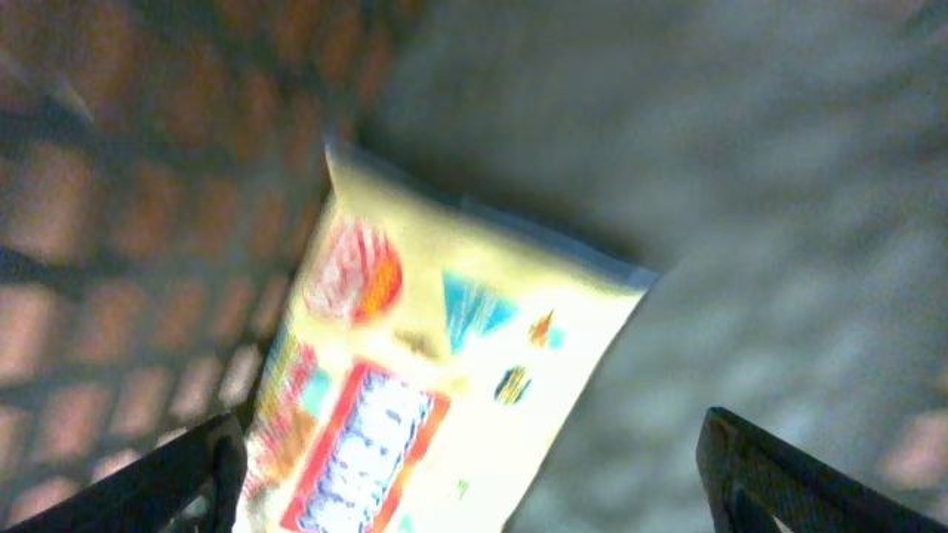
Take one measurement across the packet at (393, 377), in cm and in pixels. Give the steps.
Physical span ≈ 12.4 cm
Opposite edges: (283, 331), (551, 443)
Apparent span = √((551 - 283)² + (443 - 331)²) = 290 px
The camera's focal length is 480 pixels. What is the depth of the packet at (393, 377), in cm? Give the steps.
Distance from the camera = focal length × physical span / apparent span = 480 × 12.4 / 290 = 20.5 cm
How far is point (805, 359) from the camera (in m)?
0.188
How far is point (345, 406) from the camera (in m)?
0.204
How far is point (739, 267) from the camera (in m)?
0.189
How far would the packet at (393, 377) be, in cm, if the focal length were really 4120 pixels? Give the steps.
Distance from the camera = focal length × physical span / apparent span = 4120 × 12.4 / 290 = 176.2 cm
